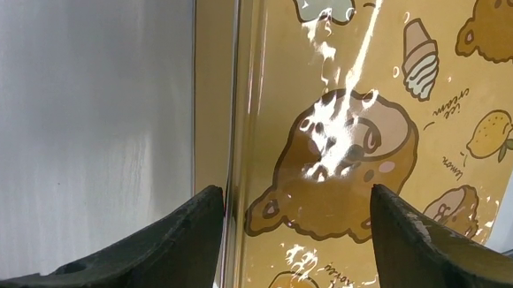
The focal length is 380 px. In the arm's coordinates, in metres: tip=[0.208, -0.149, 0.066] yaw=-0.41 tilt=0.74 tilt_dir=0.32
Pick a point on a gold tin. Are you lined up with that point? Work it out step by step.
Gold tin: pixel (376, 33)
Where the gripper would land if it went straight down: (292, 188)
Offset right in the picture ≈ 0.035 m
Offset up in the picture ≈ 0.058 m
Picture right, in the arm's axes = (cos(yaw), sin(yaw)) = (cos(-0.41), sin(-0.41)) = (0.917, -0.399)
Picture up, in the arm's axes = (-sin(yaw), cos(yaw)) = (0.399, 0.917)
Move = offset right × picture right + offset up × picture up = 0.035 × (0.917, -0.399) + 0.058 × (0.399, 0.917) = (0.055, 0.039) m
Target = tip + move = (0.208, -0.149) + (0.055, 0.039) = (0.263, -0.110) m
Distance to move = √(0.055² + 0.039²) = 0.067 m
Lined up (within 0.02 m)? 0.067 ≥ 0.02, so no
